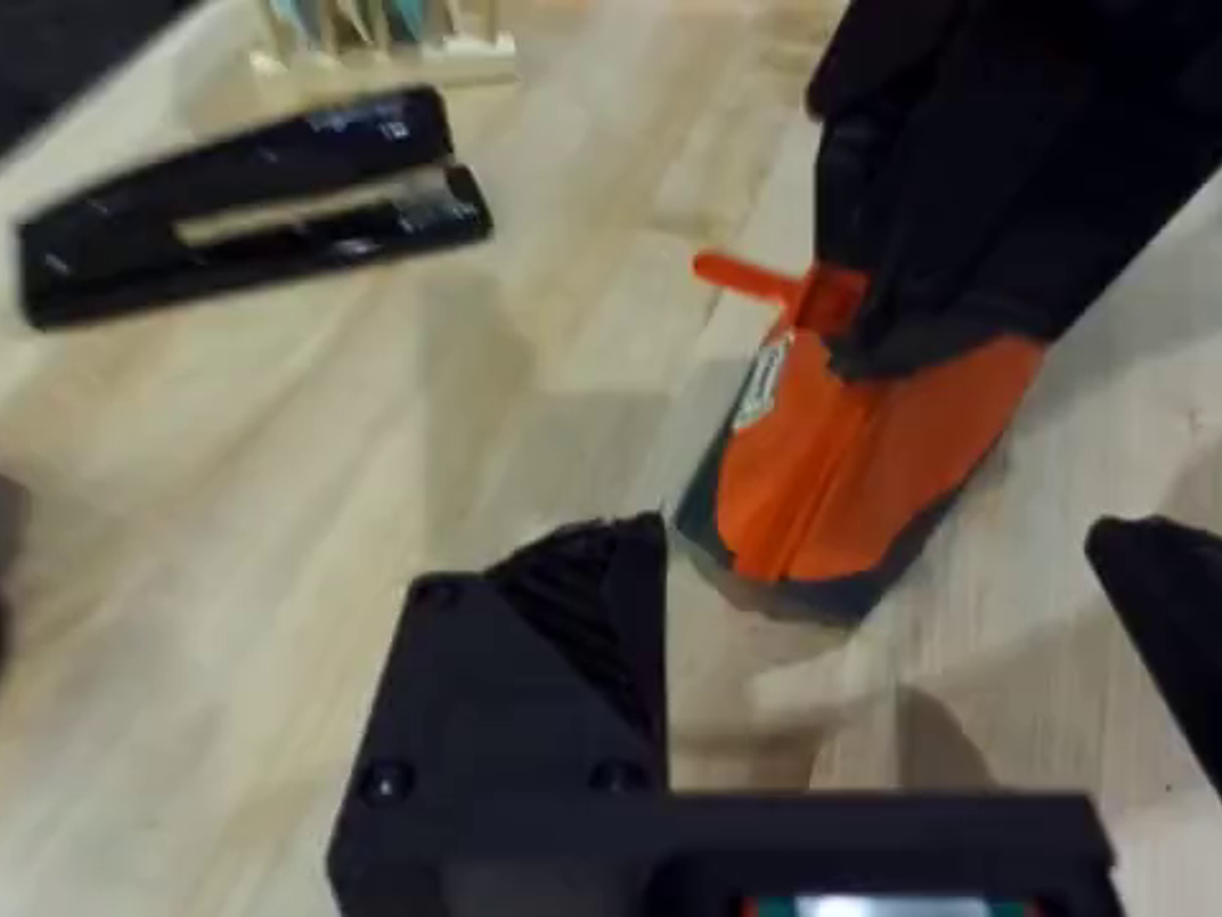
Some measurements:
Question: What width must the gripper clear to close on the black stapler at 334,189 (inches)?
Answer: That'd be about 2.2 inches.

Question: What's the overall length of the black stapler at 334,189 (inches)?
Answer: It's about 6.4 inches long.

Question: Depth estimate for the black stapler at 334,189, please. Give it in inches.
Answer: Close to 14.5 inches.

